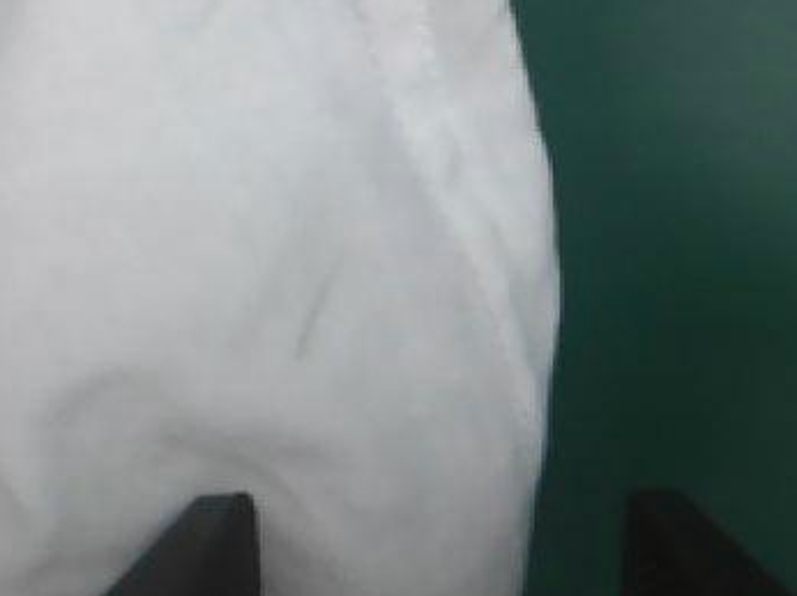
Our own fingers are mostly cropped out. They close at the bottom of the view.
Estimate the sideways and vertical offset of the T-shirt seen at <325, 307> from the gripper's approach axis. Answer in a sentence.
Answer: The in-plane displacement from the gripper axis to the T-shirt seen at <325, 307> amounts to 0.5 inches left and 1.0 inches up.
